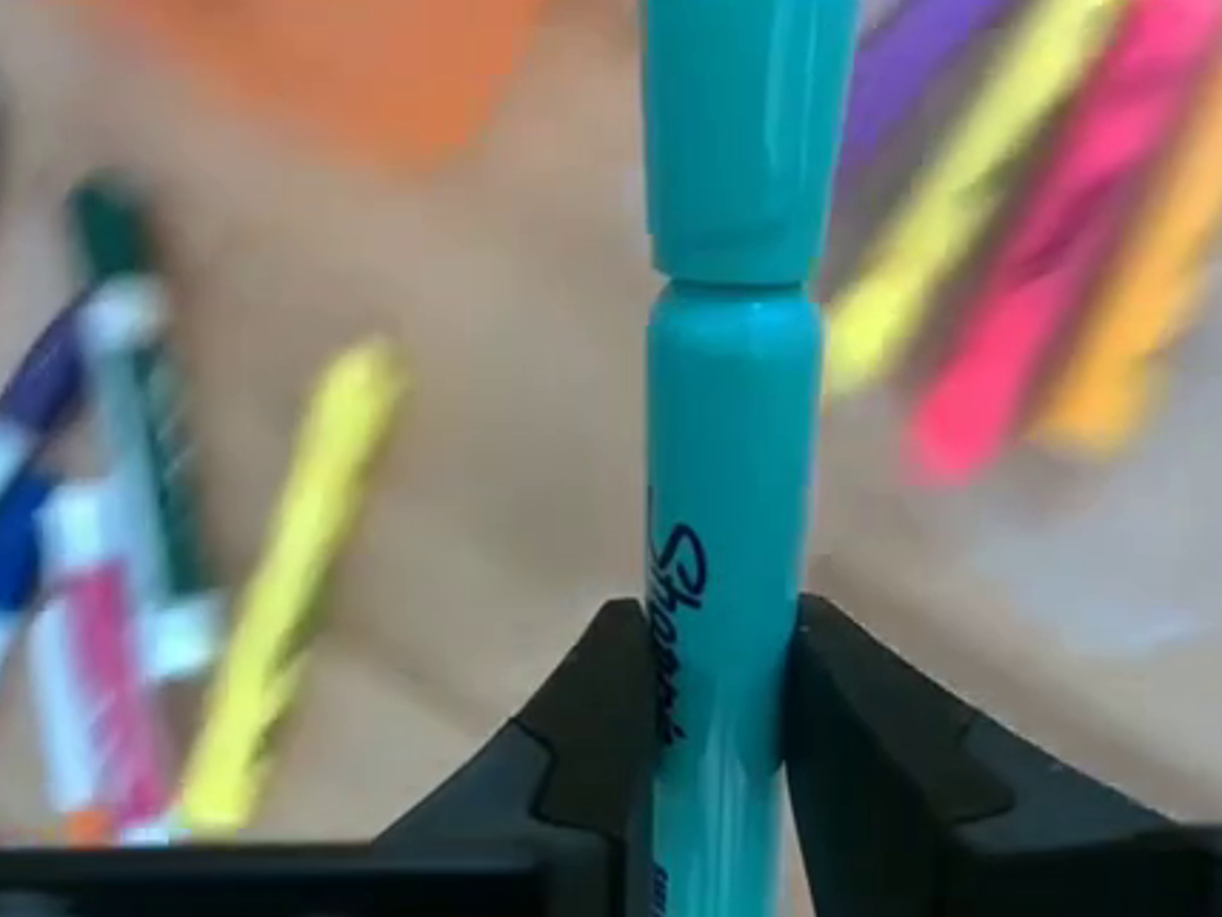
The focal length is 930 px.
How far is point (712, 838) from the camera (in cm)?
9.5
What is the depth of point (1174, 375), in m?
0.22
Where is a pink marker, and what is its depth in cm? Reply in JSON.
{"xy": [81, 544], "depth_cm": 22.2}
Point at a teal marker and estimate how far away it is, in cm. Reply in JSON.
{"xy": [746, 41], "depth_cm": 7.4}
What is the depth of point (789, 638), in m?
0.09
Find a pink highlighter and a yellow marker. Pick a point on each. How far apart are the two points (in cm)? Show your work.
Pink highlighter: pixel (1120, 109), depth ≈ 20.9 cm
Yellow marker: pixel (1109, 392), depth ≈ 20.6 cm
Difference across the image ≈ 6.5 cm
Depth difference = 20.9 − 20.6 = 0.3 cm
Distance = √(difference across the image² + depth difference²) = √(6.5² + 0.3²) = 6.5 cm
